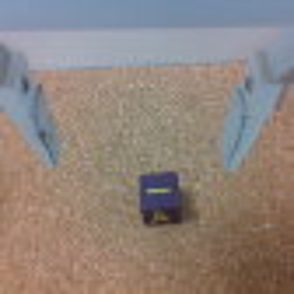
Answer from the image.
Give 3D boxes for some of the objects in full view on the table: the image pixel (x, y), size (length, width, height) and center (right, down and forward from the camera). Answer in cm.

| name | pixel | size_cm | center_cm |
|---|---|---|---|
| purple cube | [159, 194] | [3.7, 3.3, 3.6] | [1.3, 4.8, 32.9] |

